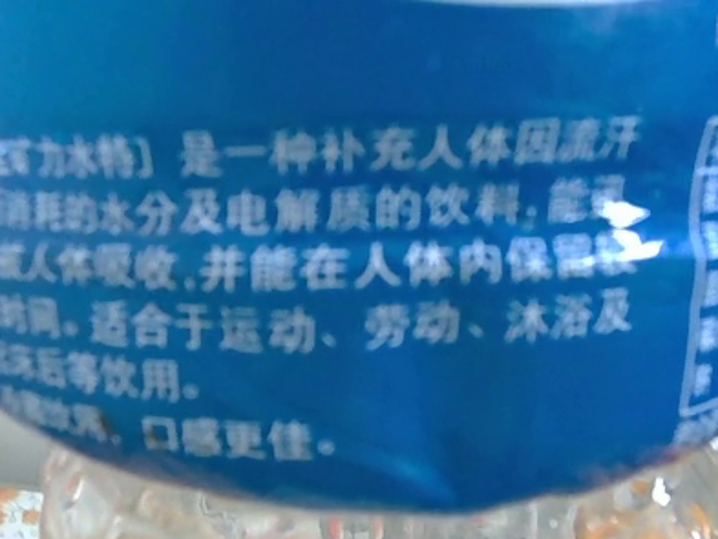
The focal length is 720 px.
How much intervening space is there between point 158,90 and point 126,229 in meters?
0.01

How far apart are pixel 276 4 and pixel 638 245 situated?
0.03 metres

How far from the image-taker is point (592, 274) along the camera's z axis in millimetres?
43

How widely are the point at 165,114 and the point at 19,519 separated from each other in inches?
28.87

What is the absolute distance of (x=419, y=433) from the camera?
0.142ft

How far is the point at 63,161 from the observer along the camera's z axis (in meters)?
0.05

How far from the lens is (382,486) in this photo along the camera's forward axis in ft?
0.15

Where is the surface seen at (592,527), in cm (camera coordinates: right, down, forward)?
(2.1, 2.3, 6.5)

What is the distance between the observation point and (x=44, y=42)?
5.2cm

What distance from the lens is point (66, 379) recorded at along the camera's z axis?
0.181 feet

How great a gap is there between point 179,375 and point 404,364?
0.02 m

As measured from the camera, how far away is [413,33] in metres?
0.05

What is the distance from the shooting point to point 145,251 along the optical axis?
5.2cm

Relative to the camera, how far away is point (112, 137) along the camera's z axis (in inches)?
2.04

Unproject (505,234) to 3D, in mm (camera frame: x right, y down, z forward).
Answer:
(8, -2, 42)

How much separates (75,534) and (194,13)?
49 millimetres

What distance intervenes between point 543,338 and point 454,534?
0.02m

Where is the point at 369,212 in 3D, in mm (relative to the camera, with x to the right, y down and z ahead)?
(1, -3, 41)
